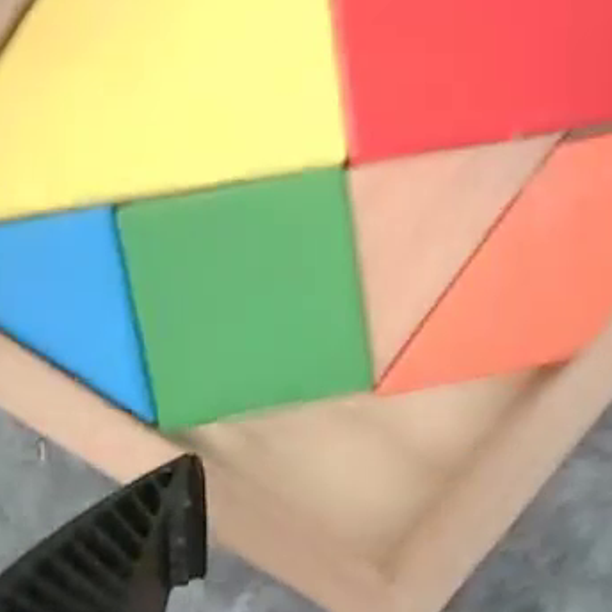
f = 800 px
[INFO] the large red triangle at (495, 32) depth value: 12.2 cm.
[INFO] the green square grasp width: 3.6 cm.
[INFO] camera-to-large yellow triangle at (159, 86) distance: 11.9 cm.
